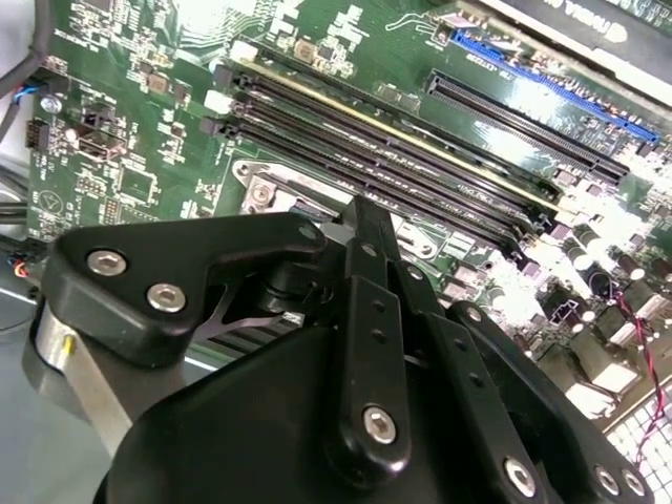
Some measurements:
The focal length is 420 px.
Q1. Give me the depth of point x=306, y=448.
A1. 6.4cm

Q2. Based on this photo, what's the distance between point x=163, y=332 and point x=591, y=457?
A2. 8.8cm

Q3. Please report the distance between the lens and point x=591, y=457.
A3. 8.4cm

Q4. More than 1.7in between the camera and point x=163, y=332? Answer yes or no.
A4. Yes

